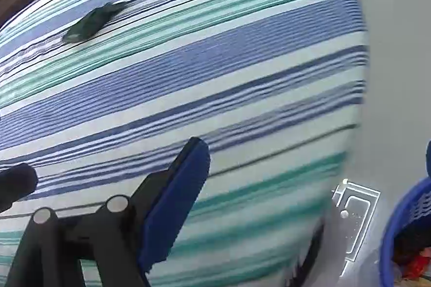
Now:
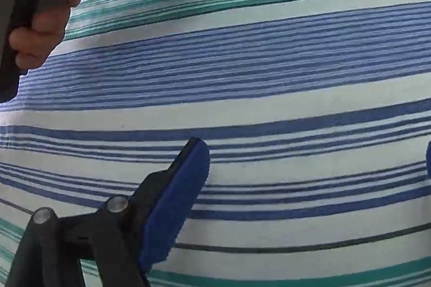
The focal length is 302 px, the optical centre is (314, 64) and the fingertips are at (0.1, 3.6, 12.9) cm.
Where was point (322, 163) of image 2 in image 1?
[155, 141]
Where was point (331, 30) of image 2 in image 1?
[172, 60]
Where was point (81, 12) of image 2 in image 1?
[25, 81]
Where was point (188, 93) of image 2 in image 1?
[86, 116]
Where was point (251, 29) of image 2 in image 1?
[128, 69]
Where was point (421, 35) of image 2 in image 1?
[234, 49]
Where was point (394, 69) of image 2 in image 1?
[208, 75]
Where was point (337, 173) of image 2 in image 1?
[161, 145]
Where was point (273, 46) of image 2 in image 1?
[137, 77]
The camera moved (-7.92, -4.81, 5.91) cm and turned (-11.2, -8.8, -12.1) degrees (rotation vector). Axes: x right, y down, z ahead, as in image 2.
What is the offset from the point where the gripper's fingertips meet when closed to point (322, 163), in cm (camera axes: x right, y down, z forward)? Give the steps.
Match in image 1: (155, 141)
Lens distortion: too large to triangulate
Depth ≈ 12.5 cm
Right of the camera ≈ 0.4 cm
Down from the camera ≈ 4.3 cm
Offset = (right, down, depth) - fingertips = (0.4, 4.3, 12.5) - (0.1, 3.6, 12.9) = (0.3, 0.7, -0.4) cm
Would closing now pinch that exact spot? yes
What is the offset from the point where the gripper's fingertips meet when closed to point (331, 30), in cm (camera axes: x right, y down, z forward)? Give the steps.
Match in image 1: (172, 60)
Lens distortion: too large to triangulate
Depth ≈ 16.9 cm
Right of the camera = (x - centre x) · depth / focal length = (331 - 314) · 16.9 / 302 = 1.0 cm
Down from the camera = (y - centre y) · depth / focal length = (30 - 64) · 16.9 / 302 = -1.9 cm
Offset = (right, down, depth) - fingertips = (1.0, -1.9, 16.9) - (0.1, 3.6, 12.9) = (0.9, -5.5, 4.0) cm
Would closing now pinch that exact spot? no
